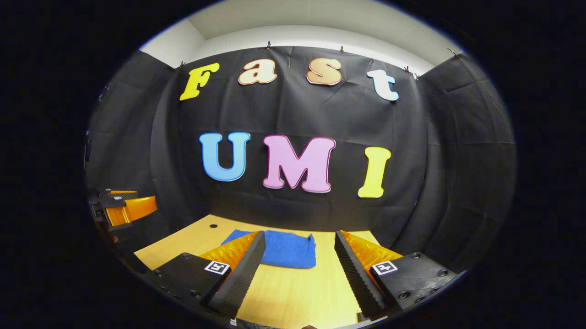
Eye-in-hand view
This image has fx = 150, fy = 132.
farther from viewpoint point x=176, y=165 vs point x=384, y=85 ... point x=176, y=165
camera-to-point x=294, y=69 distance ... 0.69 meters
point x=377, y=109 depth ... 0.67 meters
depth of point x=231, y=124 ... 0.75 meters
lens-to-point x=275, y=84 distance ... 0.70 meters
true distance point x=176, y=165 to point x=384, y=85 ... 1.51 meters
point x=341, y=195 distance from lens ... 0.76 meters
